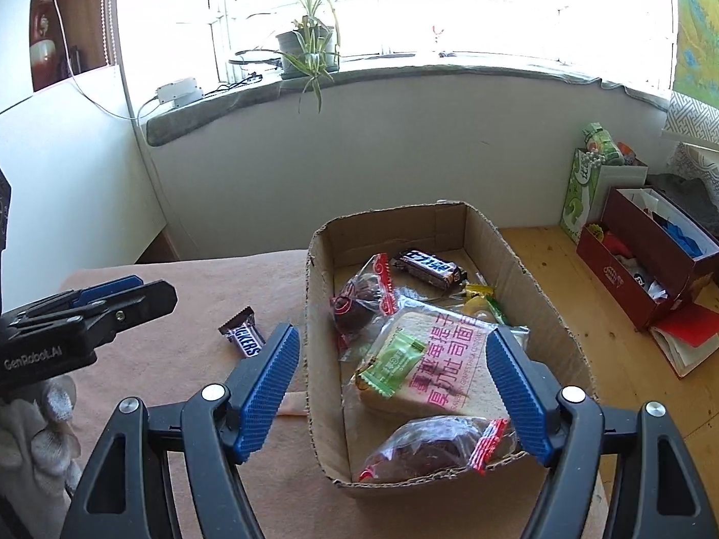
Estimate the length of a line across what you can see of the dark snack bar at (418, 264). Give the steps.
Real size ≈ 7.4 cm
Edges: (395, 256), (462, 281)
Apparent size = √((462 - 395)² + (281 - 256)²) = 72 px
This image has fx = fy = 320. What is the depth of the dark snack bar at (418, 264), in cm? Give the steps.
Depth = focal length · real size / apparent size = 320 · 7.4 / 72 = 32.9 cm
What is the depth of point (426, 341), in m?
0.214
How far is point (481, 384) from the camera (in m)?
0.188
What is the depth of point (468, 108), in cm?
65.1
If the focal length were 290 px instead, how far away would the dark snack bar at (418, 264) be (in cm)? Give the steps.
Depth = focal length · real size / apparent size = 290 · 7.4 / 72 = 29.8 cm
